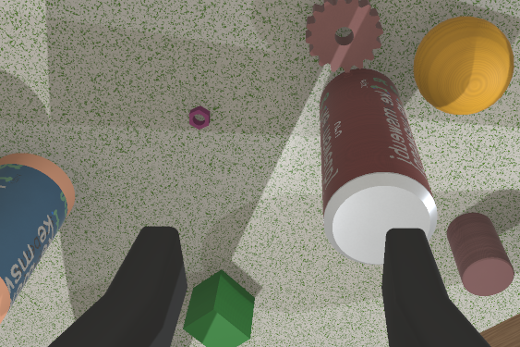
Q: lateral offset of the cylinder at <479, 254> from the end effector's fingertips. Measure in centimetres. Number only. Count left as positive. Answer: -11.9
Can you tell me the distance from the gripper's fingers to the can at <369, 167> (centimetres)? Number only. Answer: 11.2
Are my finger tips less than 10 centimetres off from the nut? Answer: no
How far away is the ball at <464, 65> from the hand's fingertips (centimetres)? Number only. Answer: 19.4
